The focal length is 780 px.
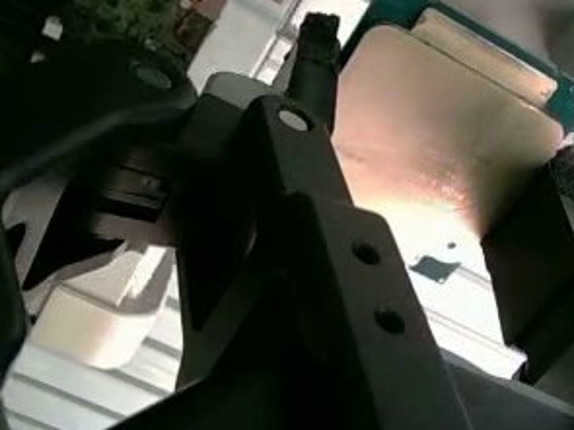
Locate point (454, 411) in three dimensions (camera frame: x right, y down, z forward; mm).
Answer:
(16, 18, 71)

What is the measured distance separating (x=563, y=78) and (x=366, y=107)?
0.04m

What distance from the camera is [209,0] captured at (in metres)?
0.34

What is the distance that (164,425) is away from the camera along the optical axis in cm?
6.9

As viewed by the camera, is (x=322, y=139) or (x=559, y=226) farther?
(x=559, y=226)

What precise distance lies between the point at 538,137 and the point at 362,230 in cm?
6.1

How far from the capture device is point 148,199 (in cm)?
10.6

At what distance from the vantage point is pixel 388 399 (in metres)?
0.07

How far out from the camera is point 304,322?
0.08 m

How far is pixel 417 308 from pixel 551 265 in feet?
0.19

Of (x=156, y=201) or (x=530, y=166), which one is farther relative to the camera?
(x=530, y=166)

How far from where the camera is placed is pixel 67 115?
3.69 inches

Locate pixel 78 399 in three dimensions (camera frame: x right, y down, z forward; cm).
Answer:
(-14.4, 12.9, 56.3)

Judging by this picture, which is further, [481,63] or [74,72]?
[481,63]

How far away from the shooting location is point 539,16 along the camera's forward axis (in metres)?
0.37

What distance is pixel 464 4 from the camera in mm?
370

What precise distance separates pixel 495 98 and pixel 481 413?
0.07m
